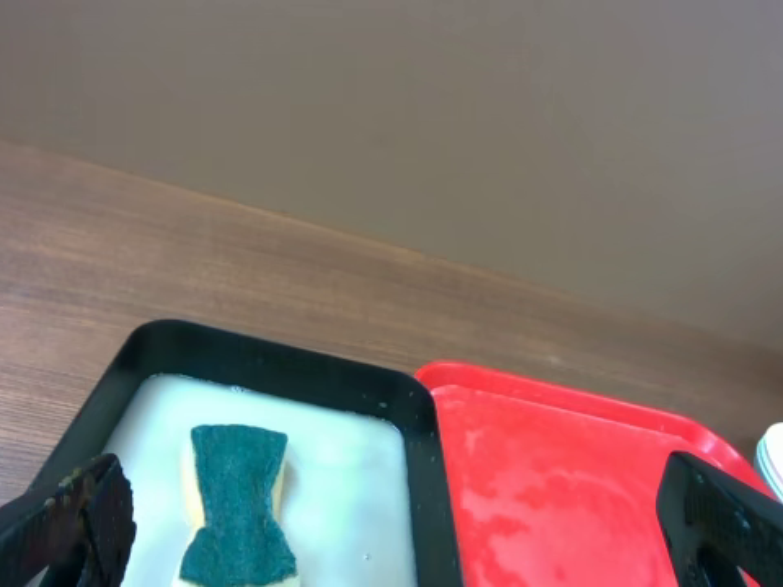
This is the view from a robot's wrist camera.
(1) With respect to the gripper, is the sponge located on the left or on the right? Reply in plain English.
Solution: Compared with the jaws, the sponge is off to the left.
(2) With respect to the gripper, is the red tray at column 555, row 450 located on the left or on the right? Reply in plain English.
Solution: Compared with the jaws, the red tray is off to the right.
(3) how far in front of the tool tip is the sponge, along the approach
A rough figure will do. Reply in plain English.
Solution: Looking down the gripper's axis, the fingertips are behind the sponge by 5 inches.
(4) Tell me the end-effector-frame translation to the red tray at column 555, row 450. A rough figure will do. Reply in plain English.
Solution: The fingertips will meet the red tray at column 555, row 450 after a gripper-frame move of 5 inches right, 8 inches down and 9 inches forward.
